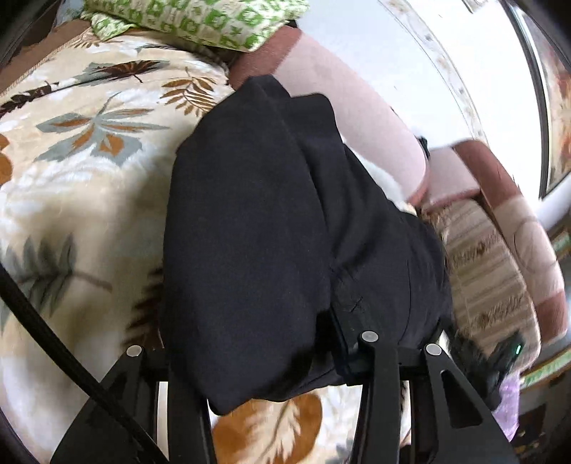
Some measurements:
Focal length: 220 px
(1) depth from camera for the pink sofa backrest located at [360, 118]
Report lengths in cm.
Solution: about 50.7 cm
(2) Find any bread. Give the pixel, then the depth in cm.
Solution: I don't see any bread in this image.
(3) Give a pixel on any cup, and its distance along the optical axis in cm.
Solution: I don't see the cup anywhere in the frame.
